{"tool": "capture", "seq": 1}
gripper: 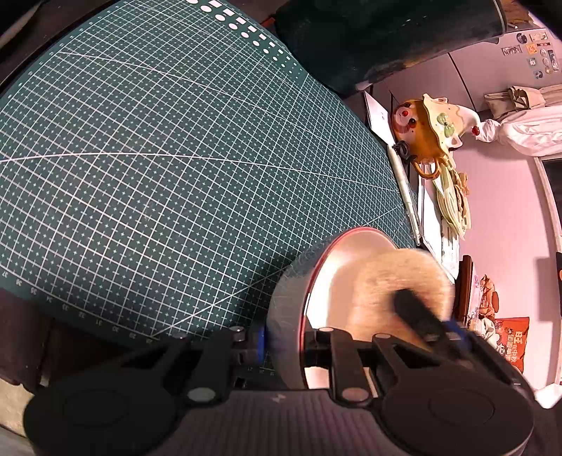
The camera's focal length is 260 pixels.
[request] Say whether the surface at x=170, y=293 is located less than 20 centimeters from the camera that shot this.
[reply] Yes.
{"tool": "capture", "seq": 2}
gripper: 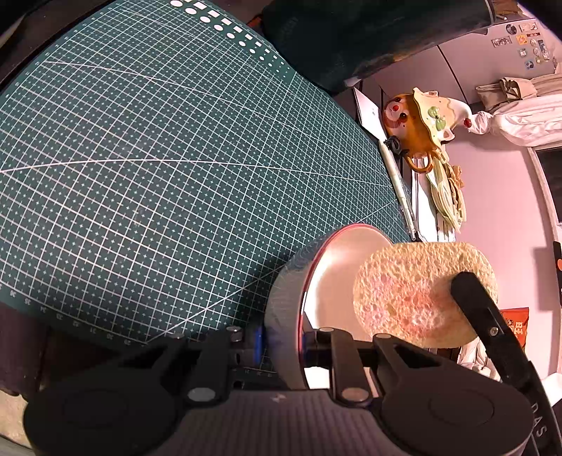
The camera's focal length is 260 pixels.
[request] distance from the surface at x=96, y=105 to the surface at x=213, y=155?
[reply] About 9.1 centimeters.
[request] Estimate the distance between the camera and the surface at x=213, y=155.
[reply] About 16.5 centimeters.
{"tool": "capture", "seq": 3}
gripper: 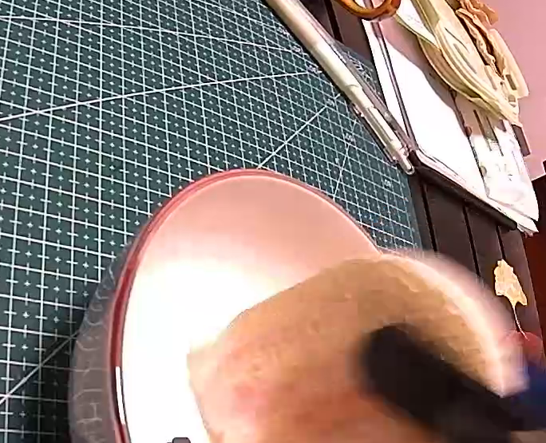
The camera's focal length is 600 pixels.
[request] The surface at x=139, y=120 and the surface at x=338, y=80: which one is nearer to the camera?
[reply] The surface at x=139, y=120.
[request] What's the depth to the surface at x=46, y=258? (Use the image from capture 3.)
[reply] About 17.6 centimeters.
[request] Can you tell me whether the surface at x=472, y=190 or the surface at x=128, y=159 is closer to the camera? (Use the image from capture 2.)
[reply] The surface at x=128, y=159.
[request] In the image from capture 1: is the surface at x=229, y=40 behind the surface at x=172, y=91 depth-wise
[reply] Yes.
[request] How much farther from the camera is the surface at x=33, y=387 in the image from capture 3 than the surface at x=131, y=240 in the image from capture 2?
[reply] 3.2 centimeters.
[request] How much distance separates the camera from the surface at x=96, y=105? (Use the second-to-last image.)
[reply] About 11.1 centimeters.
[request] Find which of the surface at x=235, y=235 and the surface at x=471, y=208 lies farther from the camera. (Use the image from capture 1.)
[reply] The surface at x=471, y=208.
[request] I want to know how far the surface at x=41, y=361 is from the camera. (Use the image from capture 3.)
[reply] About 16.2 centimeters.
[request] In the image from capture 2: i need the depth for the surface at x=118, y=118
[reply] About 12.2 centimeters.
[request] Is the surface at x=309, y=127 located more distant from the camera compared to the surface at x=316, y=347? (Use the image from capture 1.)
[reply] Yes.
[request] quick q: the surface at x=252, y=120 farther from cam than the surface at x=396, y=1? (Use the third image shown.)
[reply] No.
